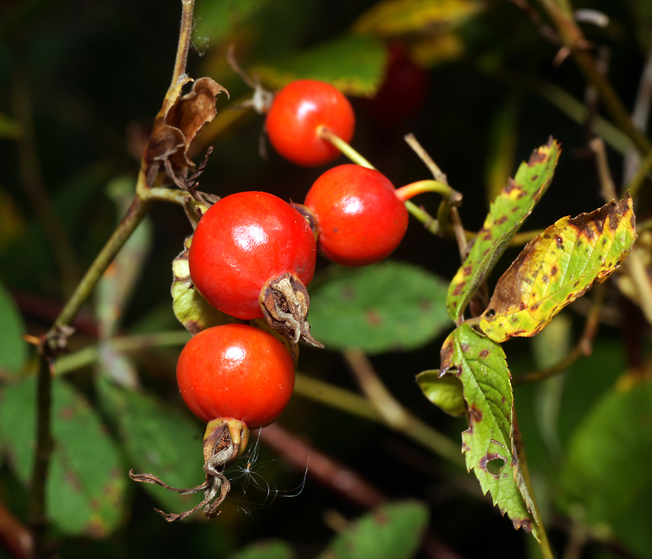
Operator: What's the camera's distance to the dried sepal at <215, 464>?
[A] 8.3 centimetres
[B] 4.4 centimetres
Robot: [A]
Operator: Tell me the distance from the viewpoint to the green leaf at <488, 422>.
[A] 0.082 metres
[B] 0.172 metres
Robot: [A]
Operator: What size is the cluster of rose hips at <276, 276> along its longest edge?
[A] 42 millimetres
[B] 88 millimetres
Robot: [A]
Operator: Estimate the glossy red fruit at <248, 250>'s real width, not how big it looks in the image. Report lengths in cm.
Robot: 1.1 centimetres
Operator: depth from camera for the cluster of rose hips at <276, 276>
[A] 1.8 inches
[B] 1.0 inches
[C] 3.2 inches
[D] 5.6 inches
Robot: [C]
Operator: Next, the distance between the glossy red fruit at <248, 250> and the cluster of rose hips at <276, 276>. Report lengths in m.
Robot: 0.003 metres
